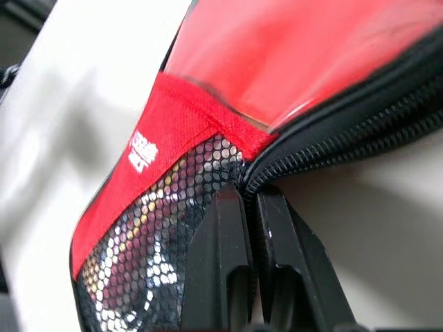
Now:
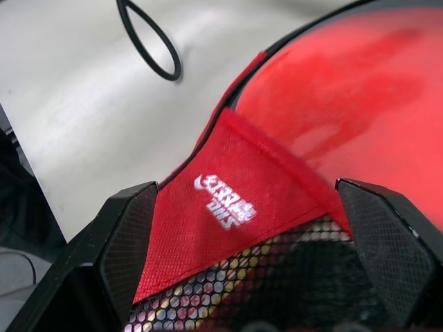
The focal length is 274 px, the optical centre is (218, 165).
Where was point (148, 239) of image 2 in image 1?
on the gripper
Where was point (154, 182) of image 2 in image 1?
on the gripper
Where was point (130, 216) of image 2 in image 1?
on the gripper
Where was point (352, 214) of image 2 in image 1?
on the gripper
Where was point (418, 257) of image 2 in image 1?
on the gripper
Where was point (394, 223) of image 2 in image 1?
on the gripper
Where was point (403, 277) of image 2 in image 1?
on the gripper
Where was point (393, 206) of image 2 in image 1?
on the gripper
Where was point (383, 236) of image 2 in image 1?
on the gripper
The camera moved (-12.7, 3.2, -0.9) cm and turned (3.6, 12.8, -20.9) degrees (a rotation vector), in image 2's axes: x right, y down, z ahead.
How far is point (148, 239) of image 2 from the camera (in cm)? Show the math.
In image 1: it moves with the camera, so can't triangulate
Estimated depth: about 9.3 cm
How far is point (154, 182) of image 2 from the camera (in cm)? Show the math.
In image 1: it moves with the camera, so can't triangulate
Estimated depth: about 10.2 cm
